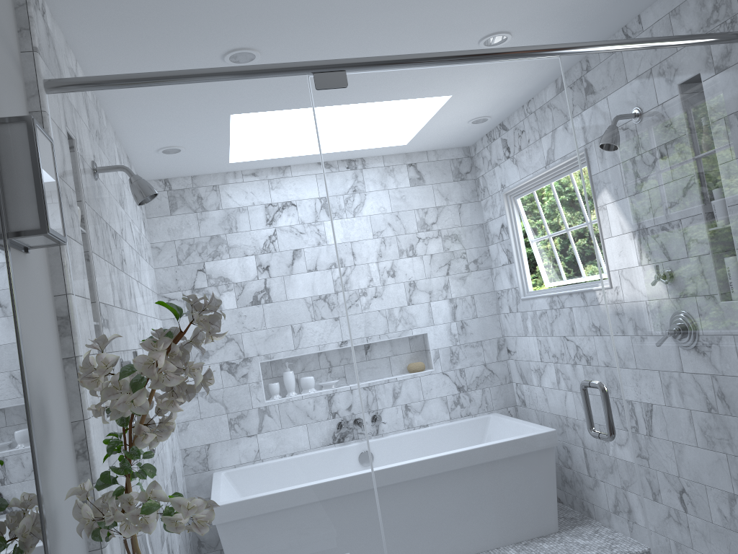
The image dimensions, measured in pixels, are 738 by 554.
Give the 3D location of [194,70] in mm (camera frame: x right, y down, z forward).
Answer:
(-490, -579, 1792)

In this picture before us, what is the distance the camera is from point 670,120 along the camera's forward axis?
18.5 ft

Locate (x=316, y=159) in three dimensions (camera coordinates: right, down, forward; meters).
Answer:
(-0.58, -1.28, 6.96)

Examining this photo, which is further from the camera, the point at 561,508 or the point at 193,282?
the point at 193,282

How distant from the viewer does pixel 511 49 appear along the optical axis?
2.01 m

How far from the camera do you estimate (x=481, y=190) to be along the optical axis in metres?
6.88

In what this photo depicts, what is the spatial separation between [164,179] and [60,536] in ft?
19.7

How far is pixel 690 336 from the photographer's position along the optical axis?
15.5 ft

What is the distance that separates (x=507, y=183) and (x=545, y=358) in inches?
76.4

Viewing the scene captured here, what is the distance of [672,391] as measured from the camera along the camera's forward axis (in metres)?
4.63

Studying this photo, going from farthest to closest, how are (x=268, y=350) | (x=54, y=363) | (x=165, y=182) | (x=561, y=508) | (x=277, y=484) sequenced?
(x=165, y=182), (x=268, y=350), (x=277, y=484), (x=561, y=508), (x=54, y=363)

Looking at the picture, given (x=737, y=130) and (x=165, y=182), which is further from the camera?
(x=165, y=182)

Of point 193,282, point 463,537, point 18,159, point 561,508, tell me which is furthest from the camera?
point 193,282

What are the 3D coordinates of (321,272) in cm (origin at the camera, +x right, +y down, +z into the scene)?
(-47, -5, 642)

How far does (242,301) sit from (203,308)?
5.10 m

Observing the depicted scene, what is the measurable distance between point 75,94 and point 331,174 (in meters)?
2.59

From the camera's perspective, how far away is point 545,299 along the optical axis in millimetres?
5751

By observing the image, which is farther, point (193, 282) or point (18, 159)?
point (193, 282)

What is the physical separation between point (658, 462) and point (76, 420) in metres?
4.13

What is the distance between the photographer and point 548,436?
4948 mm

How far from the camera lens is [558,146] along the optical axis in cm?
619

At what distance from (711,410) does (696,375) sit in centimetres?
26

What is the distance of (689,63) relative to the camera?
227 inches
